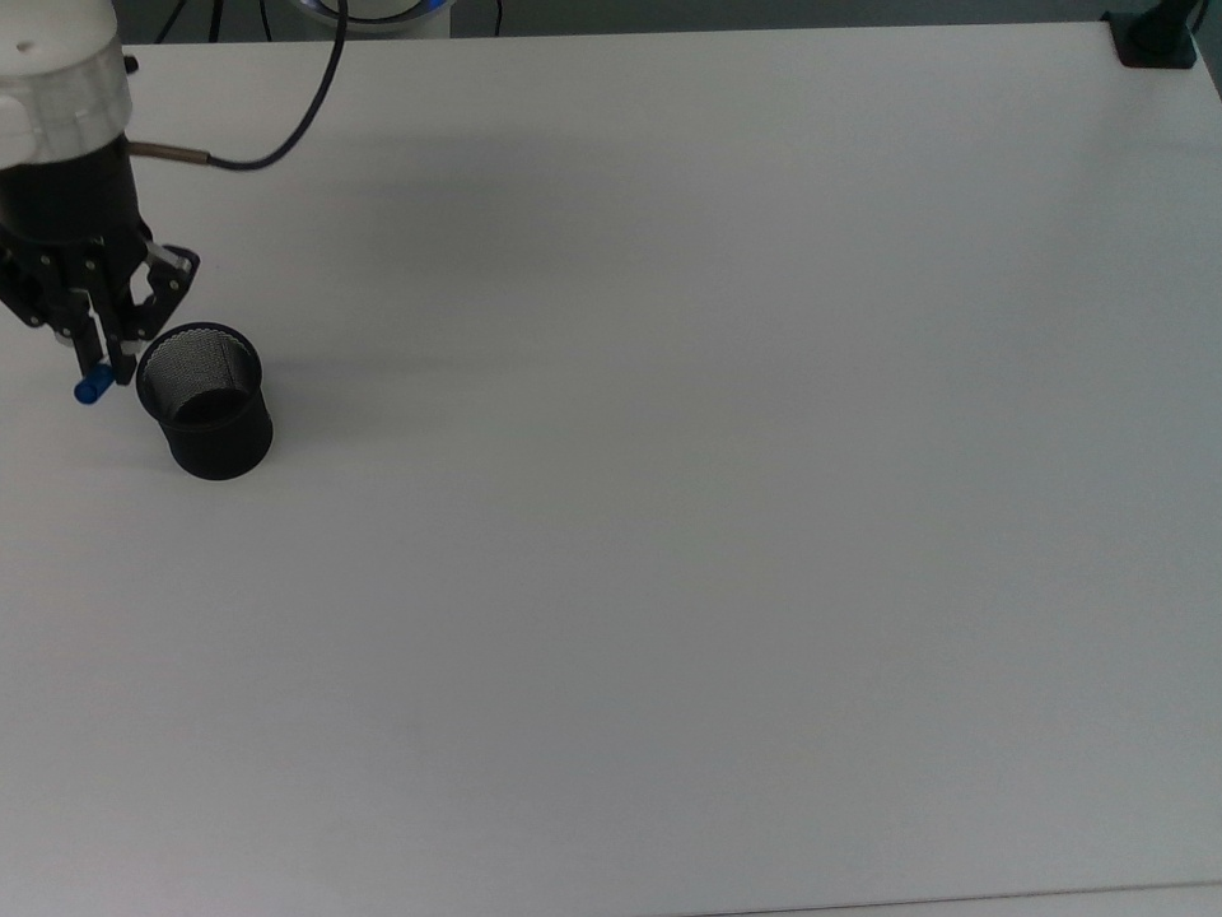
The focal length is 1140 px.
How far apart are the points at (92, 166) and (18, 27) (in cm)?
8.4
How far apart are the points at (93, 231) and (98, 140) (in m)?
0.06
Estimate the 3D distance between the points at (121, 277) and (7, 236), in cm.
6.5
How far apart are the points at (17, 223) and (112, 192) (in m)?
0.05
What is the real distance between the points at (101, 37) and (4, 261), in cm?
17.3
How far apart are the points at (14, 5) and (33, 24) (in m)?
0.01
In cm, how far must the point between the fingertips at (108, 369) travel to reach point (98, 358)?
1.0
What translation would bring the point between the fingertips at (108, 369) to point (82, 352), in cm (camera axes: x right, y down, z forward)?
-0.8, -0.9, -2.5
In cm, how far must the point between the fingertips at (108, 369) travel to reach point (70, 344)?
3.2
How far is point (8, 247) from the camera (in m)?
0.64
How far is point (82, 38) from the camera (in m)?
0.53
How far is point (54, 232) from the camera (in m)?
0.60
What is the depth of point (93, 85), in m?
0.55
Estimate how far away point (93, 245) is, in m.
0.63
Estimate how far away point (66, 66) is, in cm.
53.1
